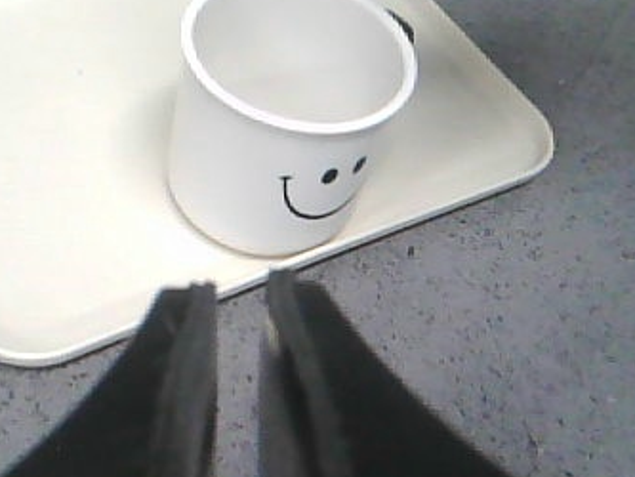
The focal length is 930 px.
### Say the depth of the spot at column 529, row 355.
[A] 0.412m
[B] 0.137m
[C] 0.713m
[D] 0.238m
A

### By what amount is the spot at column 168, row 159 deeper than the spot at column 124, row 411?
[A] 0.447m
[B] 0.641m
[C] 0.312m
C

### Give the depth of the spot at column 309, row 460 relative to the camera.
[A] 0.042m
[B] 0.390m
[C] 0.185m
[D] 0.088m
D

### If I'm looking through this camera, how far away is the spot at column 281, row 166?
[A] 0.733m
[B] 3.232m
[C] 0.349m
[D] 1.539m
C

